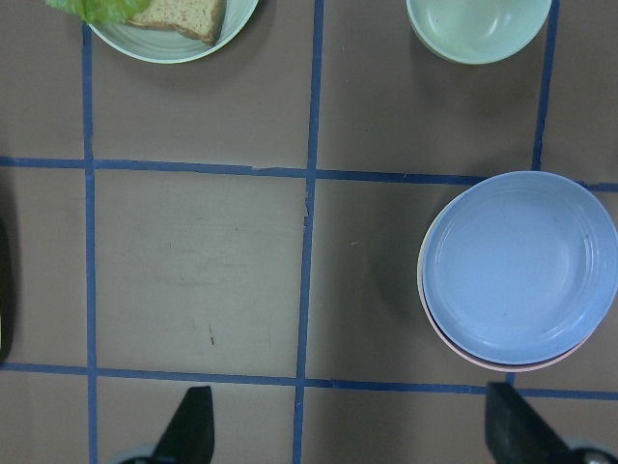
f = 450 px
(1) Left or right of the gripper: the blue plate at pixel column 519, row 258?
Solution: Right.
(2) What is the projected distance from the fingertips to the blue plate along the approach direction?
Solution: 33.3 centimetres.
